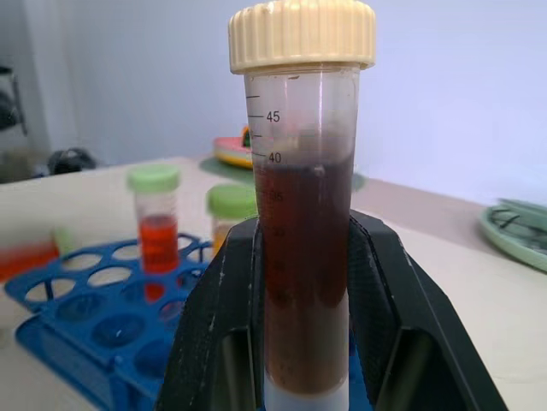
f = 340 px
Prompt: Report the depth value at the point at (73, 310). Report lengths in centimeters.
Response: Around 20.4 cm.

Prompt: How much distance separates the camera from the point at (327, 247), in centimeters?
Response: Roughly 8.3 cm.

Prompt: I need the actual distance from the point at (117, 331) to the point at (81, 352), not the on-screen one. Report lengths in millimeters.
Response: Estimated: 21 mm.

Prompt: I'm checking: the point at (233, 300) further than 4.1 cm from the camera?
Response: yes

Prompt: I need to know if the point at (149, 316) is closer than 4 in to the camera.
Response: no

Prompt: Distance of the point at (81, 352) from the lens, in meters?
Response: Its depth is about 0.175 m.

